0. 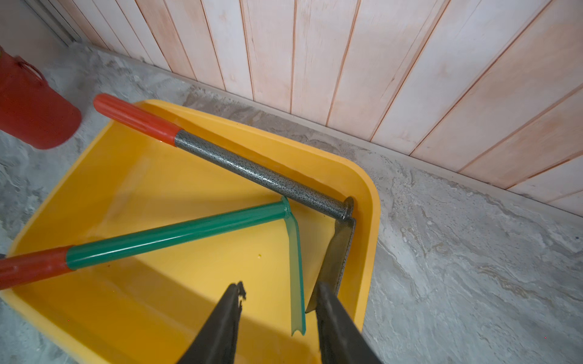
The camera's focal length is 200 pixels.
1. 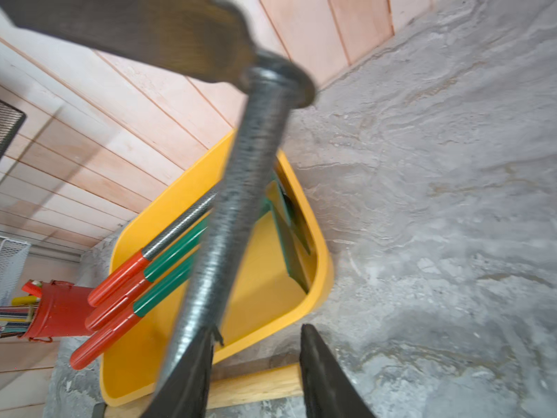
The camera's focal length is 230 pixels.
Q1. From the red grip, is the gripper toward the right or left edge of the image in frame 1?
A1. Right.

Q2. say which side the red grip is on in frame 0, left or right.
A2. Left.

